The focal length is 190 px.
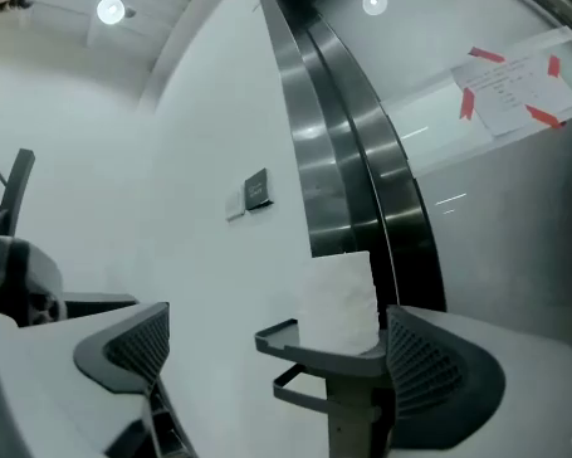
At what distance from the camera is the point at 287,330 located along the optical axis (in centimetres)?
27.7

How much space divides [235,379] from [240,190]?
1.762 ft

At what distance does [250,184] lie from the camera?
0.482m

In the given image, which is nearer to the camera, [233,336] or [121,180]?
[233,336]

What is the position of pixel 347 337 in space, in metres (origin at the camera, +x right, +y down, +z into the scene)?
(0.063, 0.110, 0.176)

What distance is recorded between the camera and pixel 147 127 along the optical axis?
2.586 metres

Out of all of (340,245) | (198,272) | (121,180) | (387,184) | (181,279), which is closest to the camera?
(340,245)

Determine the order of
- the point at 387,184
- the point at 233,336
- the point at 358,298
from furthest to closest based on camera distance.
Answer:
the point at 233,336, the point at 387,184, the point at 358,298

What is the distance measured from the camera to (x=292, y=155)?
413mm

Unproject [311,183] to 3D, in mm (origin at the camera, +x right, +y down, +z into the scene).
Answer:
(44, -79, 318)

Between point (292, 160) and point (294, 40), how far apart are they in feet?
1.169

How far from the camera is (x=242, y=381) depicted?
0.436 metres

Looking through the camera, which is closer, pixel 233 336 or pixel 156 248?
pixel 233 336

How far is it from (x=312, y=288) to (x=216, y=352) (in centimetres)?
52.2

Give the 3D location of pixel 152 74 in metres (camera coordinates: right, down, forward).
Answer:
(-2.752, -3.184, 2.686)

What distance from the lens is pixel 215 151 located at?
2.214 feet

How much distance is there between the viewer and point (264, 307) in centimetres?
42.4

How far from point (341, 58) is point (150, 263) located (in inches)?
60.90

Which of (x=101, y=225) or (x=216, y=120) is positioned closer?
(x=216, y=120)

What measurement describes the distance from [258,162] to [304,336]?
16.95 inches

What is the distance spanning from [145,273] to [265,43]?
1.620 metres

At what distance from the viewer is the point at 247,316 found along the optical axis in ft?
1.503

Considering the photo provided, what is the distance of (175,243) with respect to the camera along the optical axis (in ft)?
2.747
